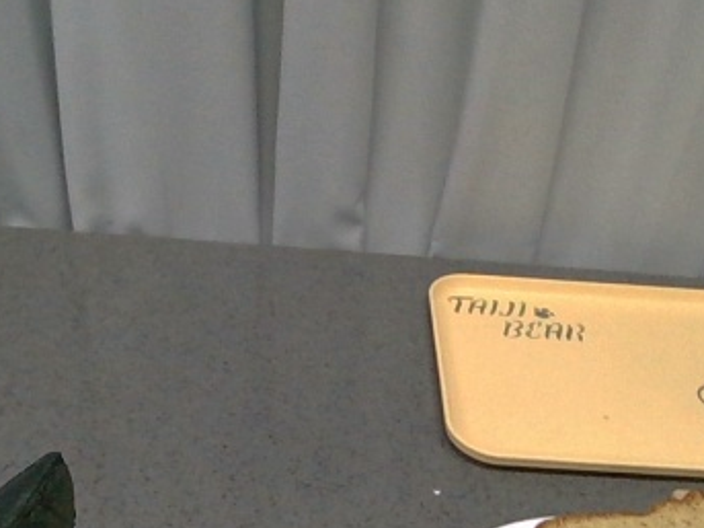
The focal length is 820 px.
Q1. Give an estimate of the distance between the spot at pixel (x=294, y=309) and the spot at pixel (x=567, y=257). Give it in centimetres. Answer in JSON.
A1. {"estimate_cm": 26.4}

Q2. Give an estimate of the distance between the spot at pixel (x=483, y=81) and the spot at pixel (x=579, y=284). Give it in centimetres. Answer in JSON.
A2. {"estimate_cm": 19.3}

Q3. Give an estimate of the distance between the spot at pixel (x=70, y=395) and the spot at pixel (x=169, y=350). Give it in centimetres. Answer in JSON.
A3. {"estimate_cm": 8.2}

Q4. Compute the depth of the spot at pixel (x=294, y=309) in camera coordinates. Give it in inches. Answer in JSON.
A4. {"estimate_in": 26.1}

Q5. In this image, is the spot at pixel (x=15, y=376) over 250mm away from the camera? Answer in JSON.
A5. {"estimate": true}

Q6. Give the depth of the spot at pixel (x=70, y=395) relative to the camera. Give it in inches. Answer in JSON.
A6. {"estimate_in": 21.4}

